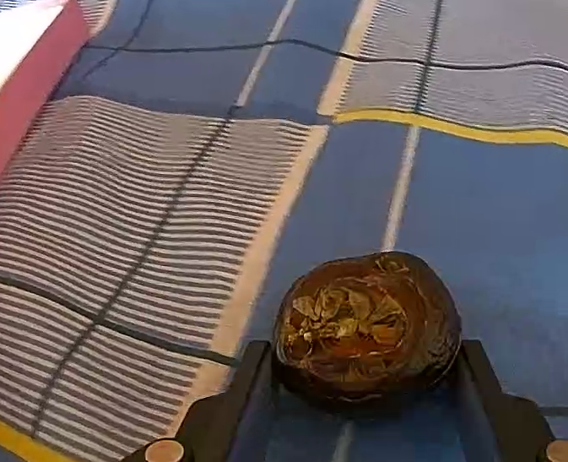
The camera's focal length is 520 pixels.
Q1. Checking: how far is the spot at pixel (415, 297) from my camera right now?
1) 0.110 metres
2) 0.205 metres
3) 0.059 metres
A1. 1)

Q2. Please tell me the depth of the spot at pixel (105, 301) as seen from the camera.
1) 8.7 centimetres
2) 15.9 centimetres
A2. 2)

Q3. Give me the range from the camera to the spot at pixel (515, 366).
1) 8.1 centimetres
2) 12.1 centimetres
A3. 2)

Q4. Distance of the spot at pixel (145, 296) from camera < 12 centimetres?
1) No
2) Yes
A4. 1)

